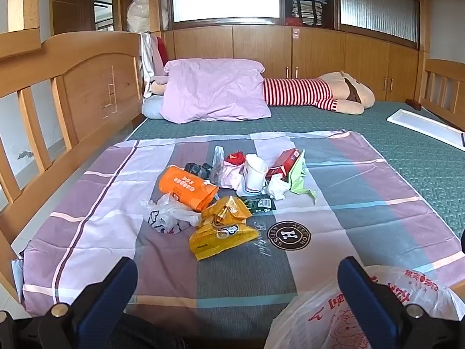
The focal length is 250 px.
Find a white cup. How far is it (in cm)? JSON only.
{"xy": [255, 172], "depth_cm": 51.2}
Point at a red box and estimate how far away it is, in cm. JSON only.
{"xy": [284, 161], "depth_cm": 58.6}
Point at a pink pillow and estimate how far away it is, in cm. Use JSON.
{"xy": [215, 94], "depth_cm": 104.9}
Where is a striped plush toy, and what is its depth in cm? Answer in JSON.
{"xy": [310, 92], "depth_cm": 121.0}
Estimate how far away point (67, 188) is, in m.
0.594
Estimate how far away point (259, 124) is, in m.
1.011
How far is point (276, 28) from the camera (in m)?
1.334
